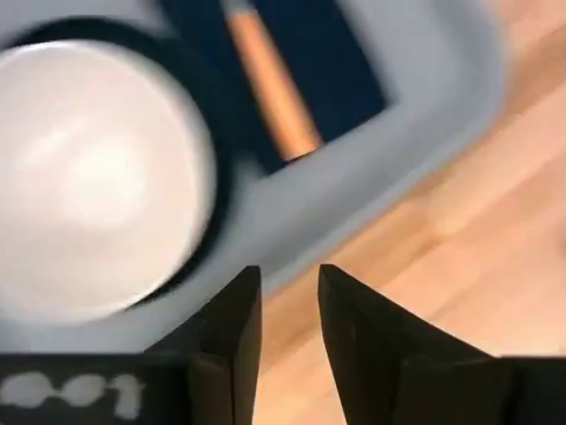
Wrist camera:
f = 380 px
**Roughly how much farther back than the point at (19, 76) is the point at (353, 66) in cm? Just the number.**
9.1

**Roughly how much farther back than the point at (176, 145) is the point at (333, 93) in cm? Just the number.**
8.0

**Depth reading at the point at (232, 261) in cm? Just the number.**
28.9

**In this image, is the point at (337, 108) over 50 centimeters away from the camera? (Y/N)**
N

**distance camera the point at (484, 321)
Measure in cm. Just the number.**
31.9

